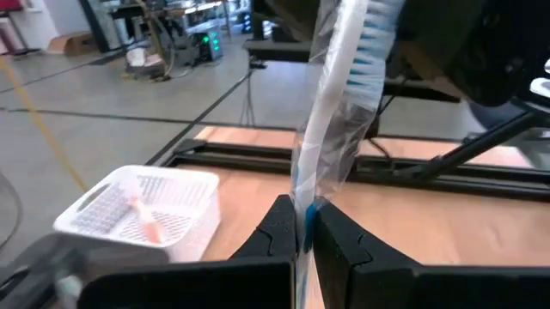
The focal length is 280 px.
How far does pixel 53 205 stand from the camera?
1849mm

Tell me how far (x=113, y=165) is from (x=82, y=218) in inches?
82.12

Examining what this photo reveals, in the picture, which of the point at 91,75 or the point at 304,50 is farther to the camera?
the point at 91,75

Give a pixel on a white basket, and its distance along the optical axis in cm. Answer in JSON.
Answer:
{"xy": [137, 210], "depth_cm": 49.6}

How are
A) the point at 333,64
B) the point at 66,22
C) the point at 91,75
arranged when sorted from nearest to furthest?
the point at 333,64 → the point at 91,75 → the point at 66,22

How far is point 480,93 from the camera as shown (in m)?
0.115

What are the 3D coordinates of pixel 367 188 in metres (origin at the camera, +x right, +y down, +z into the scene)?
(0.167, 0.058, 0.516)

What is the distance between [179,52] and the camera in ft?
14.719

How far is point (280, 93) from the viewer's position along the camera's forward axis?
3251 mm

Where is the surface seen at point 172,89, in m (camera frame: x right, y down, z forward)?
(-1.390, -0.894, 3.671)

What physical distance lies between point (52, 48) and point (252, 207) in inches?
280.74

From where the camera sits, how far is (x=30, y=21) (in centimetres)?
550.6

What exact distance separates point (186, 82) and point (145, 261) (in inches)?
152.67

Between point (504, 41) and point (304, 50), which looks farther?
point (304, 50)

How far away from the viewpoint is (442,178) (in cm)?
49.7

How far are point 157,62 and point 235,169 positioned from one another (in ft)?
13.986

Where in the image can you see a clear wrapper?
(331, 129)

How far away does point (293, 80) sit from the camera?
11.930 feet

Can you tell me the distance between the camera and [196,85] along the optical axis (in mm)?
3778
